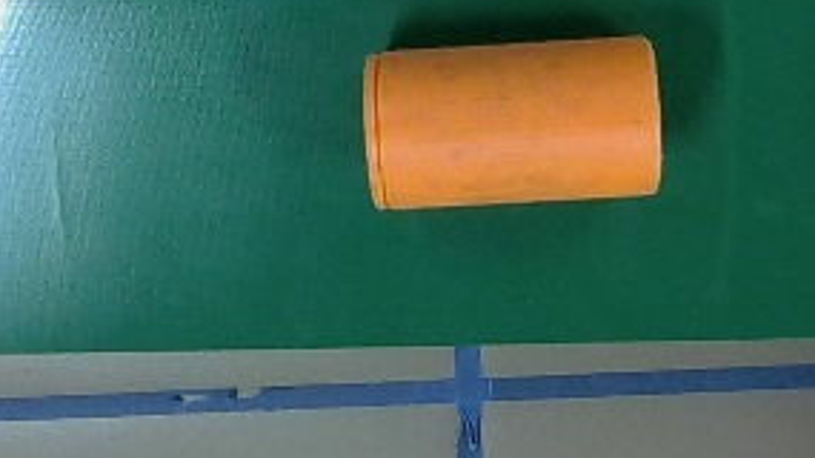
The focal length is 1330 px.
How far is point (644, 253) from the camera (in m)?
0.41
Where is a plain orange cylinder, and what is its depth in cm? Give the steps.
Pixel: (541, 118)
Endpoints: (368, 132), (659, 115)
Span in pixels = sqrt((659 - 368)**2 + (132 - 115)**2) = 291 px
True span ~ 8.1 cm
Depth = focal length * true span / span in pixels = 1330 * 8.1 / 291 = 37.0 cm
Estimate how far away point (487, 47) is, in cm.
38.6
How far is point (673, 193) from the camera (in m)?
0.41
